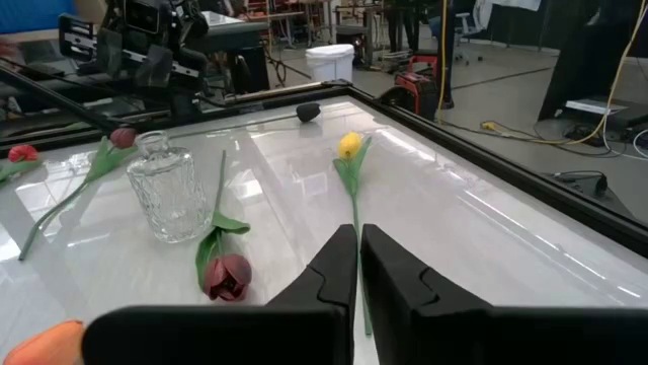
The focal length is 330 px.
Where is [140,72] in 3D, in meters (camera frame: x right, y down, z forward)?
(-0.257, -0.154, 0.445)

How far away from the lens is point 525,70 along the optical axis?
432.5 centimetres

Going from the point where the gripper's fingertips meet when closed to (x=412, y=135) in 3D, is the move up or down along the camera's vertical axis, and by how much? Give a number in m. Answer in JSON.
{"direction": "up", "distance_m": 0.101}

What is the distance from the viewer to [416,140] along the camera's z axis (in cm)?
52.8

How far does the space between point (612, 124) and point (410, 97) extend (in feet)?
5.077

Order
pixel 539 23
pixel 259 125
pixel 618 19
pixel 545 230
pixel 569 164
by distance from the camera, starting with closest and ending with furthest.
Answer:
pixel 545 230
pixel 259 125
pixel 569 164
pixel 618 19
pixel 539 23

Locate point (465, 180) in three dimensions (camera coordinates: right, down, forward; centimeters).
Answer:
(17.2, -0.5, 40.7)

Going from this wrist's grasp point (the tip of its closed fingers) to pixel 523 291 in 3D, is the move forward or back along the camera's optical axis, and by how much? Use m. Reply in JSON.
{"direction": "forward", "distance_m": 0.145}

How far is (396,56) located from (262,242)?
5.063 metres

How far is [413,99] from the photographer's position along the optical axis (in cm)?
278.0

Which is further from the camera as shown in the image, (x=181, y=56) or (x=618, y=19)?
(x=618, y=19)

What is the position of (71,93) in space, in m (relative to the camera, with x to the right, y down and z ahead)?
(-0.719, -0.255, 0.908)

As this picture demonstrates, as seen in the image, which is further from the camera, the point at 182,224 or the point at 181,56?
the point at 181,56

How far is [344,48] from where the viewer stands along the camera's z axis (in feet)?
10.743

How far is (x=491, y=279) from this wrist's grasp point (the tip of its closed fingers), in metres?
0.210

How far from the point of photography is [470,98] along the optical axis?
140.36 inches

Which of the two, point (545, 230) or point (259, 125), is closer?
point (545, 230)

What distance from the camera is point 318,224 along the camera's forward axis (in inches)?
13.82

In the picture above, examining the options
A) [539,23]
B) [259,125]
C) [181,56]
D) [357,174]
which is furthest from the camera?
[539,23]

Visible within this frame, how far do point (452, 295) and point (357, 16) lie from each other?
5.424m

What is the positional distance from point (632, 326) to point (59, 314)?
360mm

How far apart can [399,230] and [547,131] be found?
2.980 metres

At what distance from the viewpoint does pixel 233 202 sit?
404 millimetres

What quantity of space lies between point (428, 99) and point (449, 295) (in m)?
2.915

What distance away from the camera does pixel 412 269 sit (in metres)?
0.073

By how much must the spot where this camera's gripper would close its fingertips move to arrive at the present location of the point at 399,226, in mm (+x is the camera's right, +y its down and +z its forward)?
(64, 25, 229)

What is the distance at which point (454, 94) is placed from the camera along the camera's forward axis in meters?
3.727
